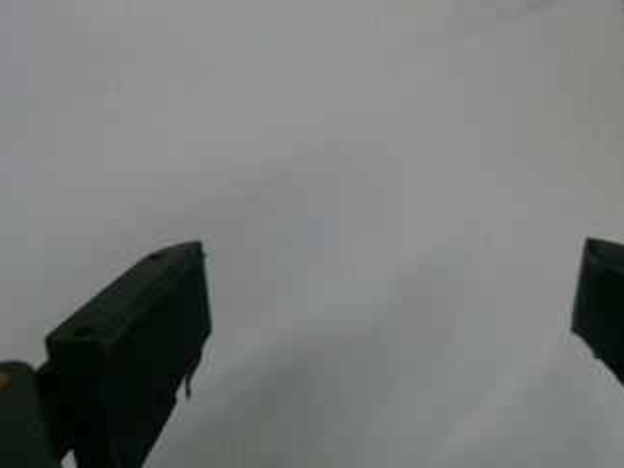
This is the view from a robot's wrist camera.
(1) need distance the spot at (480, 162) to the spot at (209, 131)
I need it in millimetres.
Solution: 125 mm.
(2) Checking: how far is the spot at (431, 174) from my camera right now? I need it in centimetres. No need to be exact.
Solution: 18 cm.
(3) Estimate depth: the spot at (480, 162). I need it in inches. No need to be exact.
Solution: 7 in.
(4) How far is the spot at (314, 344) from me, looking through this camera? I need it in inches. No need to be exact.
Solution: 5 in.
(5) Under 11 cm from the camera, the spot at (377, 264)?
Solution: No.
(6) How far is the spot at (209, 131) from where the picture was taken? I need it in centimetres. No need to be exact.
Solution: 20 cm.
